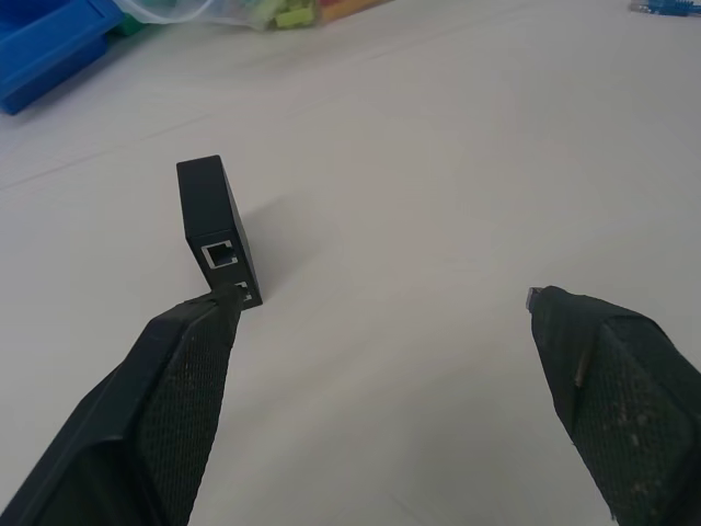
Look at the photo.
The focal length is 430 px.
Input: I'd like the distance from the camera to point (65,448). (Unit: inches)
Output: 2.2
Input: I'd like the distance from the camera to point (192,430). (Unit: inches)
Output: 2.8
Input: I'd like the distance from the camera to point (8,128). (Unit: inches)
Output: 13.4
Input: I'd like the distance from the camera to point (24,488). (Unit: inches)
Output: 2.1
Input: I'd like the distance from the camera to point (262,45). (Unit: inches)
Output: 14.9
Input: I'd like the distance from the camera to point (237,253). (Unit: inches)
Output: 7.1
